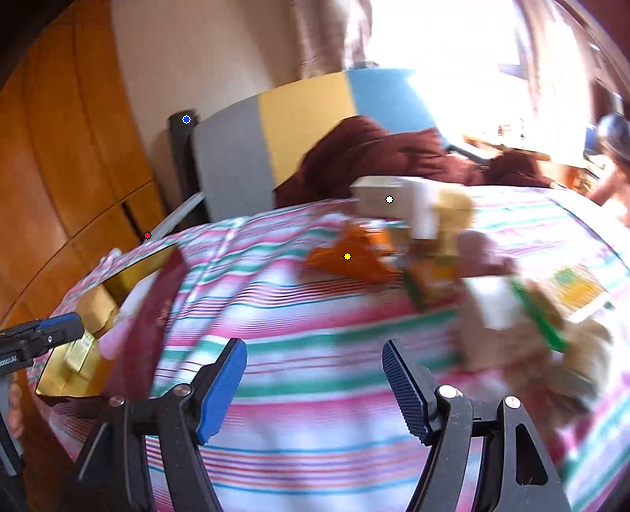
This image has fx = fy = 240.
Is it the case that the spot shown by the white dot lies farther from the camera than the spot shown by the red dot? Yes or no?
no

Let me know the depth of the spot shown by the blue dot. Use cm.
around 93.5 cm

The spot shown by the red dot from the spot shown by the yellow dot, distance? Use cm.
around 135.8 cm

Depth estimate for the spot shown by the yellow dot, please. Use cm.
around 24.8 cm

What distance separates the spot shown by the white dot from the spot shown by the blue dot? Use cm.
around 121.0 cm

